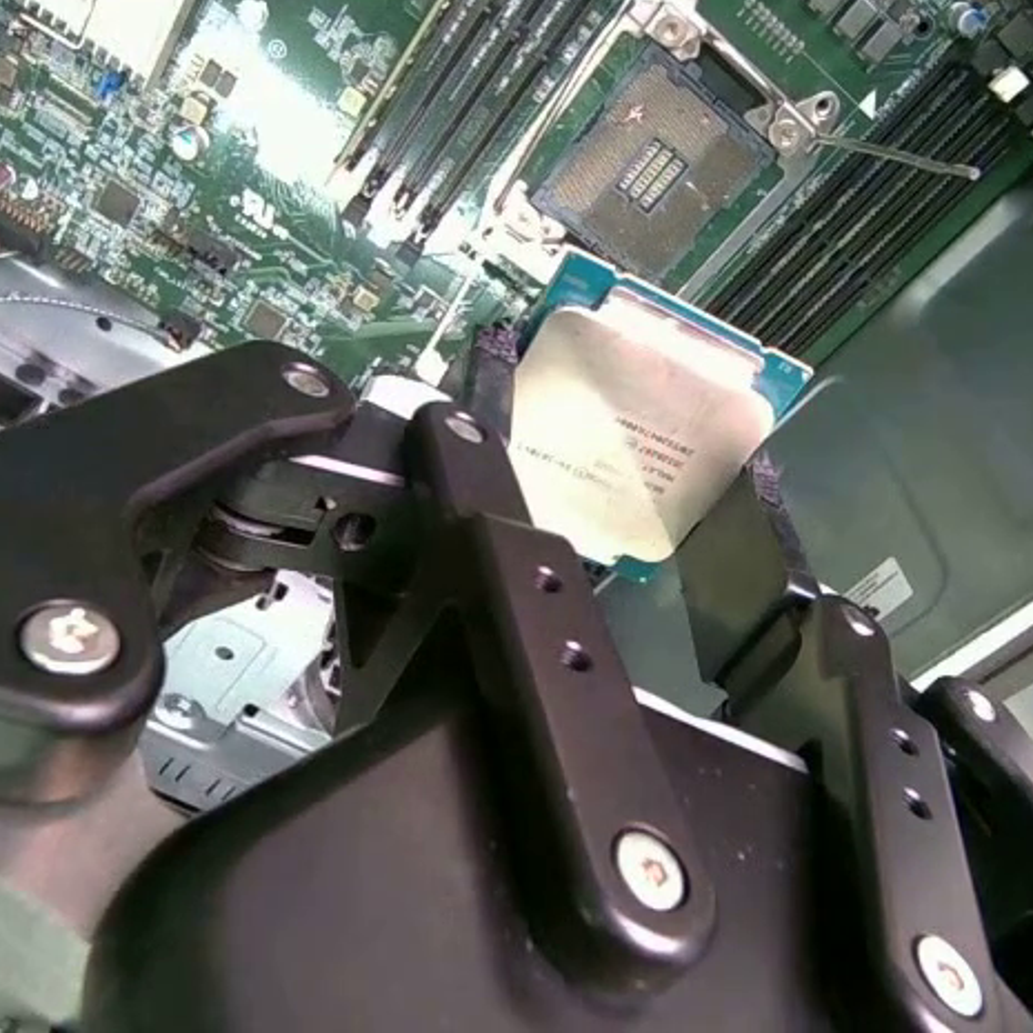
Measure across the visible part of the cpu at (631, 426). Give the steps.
Physical size ≈ 4.2 cm
Opposite edges: (517, 367), (732, 479)
Size in pixels = √((732 − 517)² + (479 − 367)²) = 242 px
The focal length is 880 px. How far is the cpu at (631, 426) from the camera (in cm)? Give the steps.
Depth = focal length × physical size ÷ size in pixels = 880 × 4.2 ÷ 242 = 15.3 cm
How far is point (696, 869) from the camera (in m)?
0.066
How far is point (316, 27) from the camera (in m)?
0.254
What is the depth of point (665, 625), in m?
0.309
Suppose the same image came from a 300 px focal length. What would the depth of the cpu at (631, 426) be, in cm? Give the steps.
Depth = focal length × physical size ÷ size in pixels = 300 × 4.2 ÷ 242 = 5.2 cm
